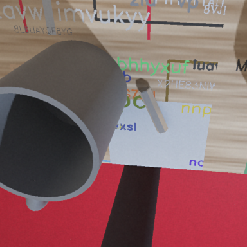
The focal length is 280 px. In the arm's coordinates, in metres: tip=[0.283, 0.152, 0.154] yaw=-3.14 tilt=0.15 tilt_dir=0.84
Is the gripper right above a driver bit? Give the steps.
Driver bit: at (153, 109)
Where the gripper would land: (157, 88)
Gap right in the picture ≈ -0.003 m
Gap up in the picture ≈ -0.013 m
Picture right, in the arm's axes = (cos(yaw), sin(yaw)) = (cos(-3.14), sin(-3.14)) = (-1.000, -0.002)
Picture up, in the arm's axes = (-sin(yaw), cos(yaw)) = (0.002, -1.000)
Move = gap right × picture right + gap up × picture up = -0.003 × (-1.000, -0.002) + (-0.013) × (0.002, -1.000) = (0.003, 0.013) m
Target = tip + move = (0.283, 0.152) + (0.003, 0.013) = (0.286, 0.165) m
Distance to move = √(0.003² + 0.013²) = 0.013 m
Lined up (within 0.02 m)? 0.013 < 0.02, so yes
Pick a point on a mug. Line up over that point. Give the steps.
Mug: at (47, 135)
Where the gripper would land: (157, 88)
Gap right in the picture ≈ -0.074 m
Gap up in the picture ≈ -0.026 m
Picture right, in the arm's axes = (cos(yaw), sin(yaw)) = (cos(-3.14), sin(-3.14)) = (-1.000, -0.002)
Picture up, in the arm's axes = (-sin(yaw), cos(yaw)) = (0.002, -1.000)
Move = gap right × picture right + gap up × picture up = -0.074 × (-1.000, -0.002) + (-0.026) × (0.002, -1.000) = (0.074, 0.026) m
Target = tip + move = (0.283, 0.152) + (0.074, 0.026) = (0.357, 0.178) m
Distance to move = √(0.074² + 0.026²) = 0.078 m
Lined up before the move (within 0.02 m)? 0.078 ≥ 0.02, so no
